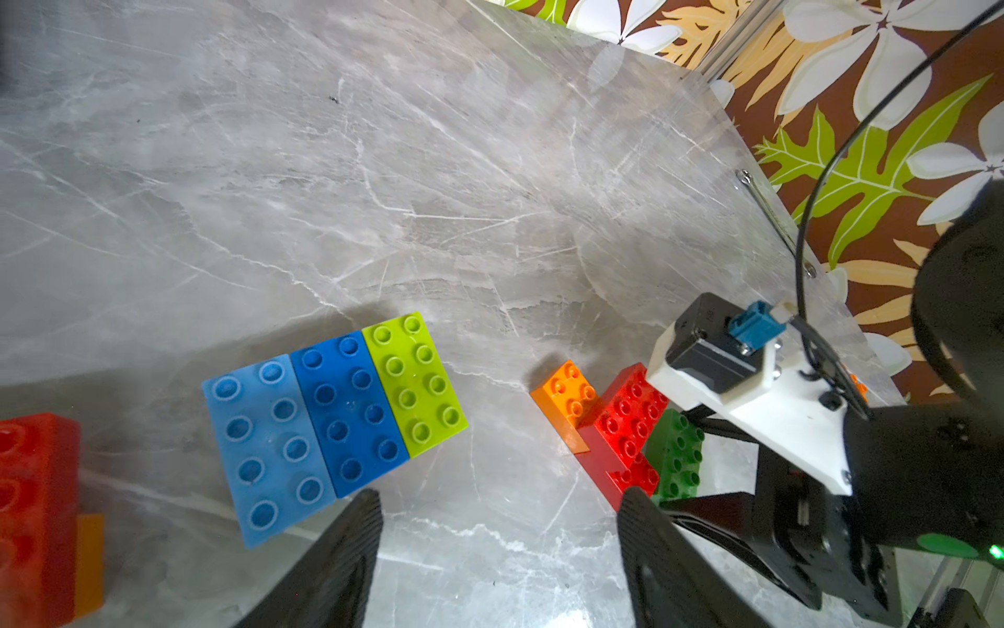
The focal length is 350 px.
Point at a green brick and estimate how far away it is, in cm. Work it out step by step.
Pixel: (426, 411)
Opposite edges: (389, 320), (440, 442)
Size in pixels = √((440 - 389)² + (442 - 320)²) = 132 px
Real size ≈ 6.3 cm
Distance from the camera = focal length · real size / size in pixels = 350 · 6.3 / 132 = 16.7 cm
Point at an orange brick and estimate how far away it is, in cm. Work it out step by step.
Pixel: (566, 395)
Opposite edges: (552, 424), (595, 393)
Size in pixels = √((595 - 552)² + (424 - 393)²) = 53 px
Real size ≈ 3.6 cm
Distance from the camera = focal length · real size / size in pixels = 350 · 3.6 / 53 = 23.8 cm
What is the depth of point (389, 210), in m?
0.255
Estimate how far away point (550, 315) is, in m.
0.278
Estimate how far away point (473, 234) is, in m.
0.278
